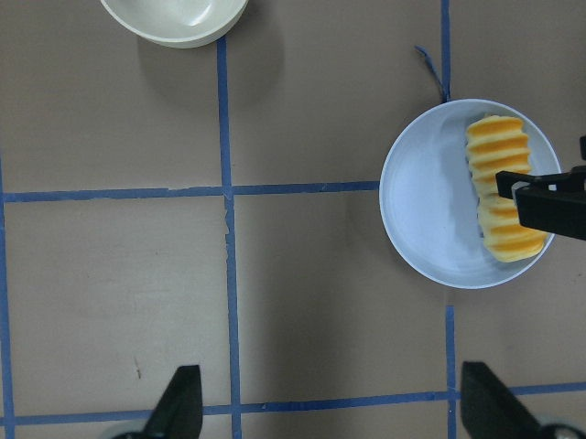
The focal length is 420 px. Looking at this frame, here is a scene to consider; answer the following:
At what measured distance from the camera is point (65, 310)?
45.2cm

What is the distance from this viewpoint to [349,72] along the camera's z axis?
1.514ft

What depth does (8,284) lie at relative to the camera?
1.469 ft

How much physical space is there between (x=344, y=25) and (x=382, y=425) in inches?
17.50

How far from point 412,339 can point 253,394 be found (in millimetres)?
187

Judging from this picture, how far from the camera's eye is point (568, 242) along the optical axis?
0.48 metres

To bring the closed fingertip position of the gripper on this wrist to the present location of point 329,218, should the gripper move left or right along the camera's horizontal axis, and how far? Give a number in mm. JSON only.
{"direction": "right", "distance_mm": 24}

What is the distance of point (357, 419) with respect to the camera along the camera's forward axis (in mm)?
473

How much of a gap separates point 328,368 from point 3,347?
0.35 m

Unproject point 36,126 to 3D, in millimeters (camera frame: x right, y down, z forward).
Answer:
(-272, -99, 445)

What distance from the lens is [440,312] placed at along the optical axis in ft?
1.56

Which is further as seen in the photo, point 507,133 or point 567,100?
point 567,100

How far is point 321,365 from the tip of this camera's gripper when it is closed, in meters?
0.33

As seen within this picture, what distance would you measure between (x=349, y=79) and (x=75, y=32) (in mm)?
293

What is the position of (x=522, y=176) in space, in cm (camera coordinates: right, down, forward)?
(19.7, -3.9, 36.9)

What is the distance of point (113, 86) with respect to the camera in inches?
17.63

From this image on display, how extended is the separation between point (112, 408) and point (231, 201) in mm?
258

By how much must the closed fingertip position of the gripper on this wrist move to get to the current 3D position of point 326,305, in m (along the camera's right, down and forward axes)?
(0.022, 0.036, 0.308)

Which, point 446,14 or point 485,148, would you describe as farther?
point 446,14

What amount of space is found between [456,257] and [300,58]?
27.6cm

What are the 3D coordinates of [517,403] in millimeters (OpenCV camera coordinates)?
(61, 50, 117)

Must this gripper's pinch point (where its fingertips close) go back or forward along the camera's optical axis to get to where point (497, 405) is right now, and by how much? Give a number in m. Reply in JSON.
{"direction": "back", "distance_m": 0.042}

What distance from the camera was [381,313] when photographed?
0.47 meters

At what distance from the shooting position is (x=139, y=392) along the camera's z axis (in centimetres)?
45.9
